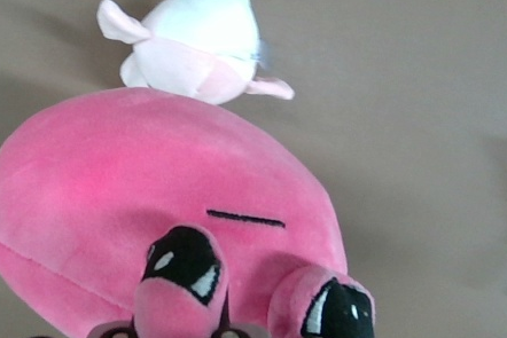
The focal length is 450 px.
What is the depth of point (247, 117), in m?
0.538
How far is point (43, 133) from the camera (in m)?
0.192
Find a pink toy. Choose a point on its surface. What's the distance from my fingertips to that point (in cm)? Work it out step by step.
Where the fingertips would meet: pixel (185, 321), depth ~ 16.4 cm
Pink toy: pixel (139, 203), depth ~ 17.5 cm
Forward = object depth - fingertip depth = 17.5 - 16.4 = 1.1 cm
Right of the fingertips ~ -1.9 cm
Down from the fingertips ~ -4.3 cm
Distance = sqrt(forward**2 + right**2 + down**2) = sqrt(1.1**2 + (-1.9)**2 + (-4.3)**2) = 4.8 cm
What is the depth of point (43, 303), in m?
0.175
